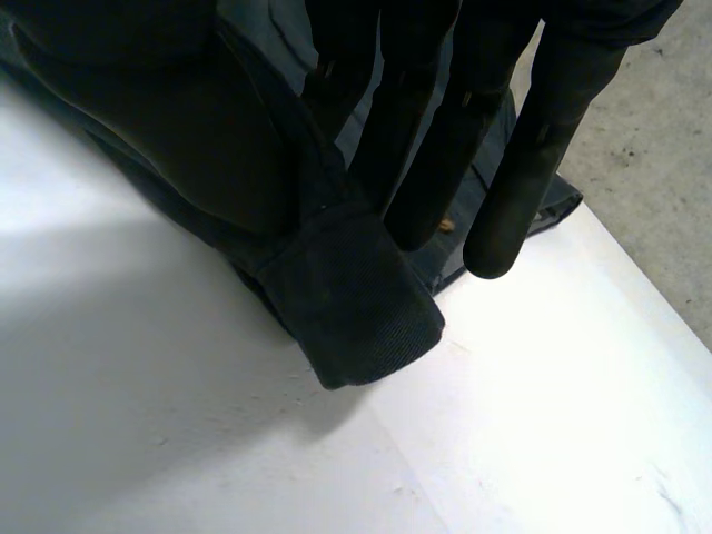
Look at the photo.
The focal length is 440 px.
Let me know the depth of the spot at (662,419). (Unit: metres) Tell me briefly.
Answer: Around 0.298 m.
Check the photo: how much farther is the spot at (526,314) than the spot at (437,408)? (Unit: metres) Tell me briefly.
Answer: Looks like 0.092 m.
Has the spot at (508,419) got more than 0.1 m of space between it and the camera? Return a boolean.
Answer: True
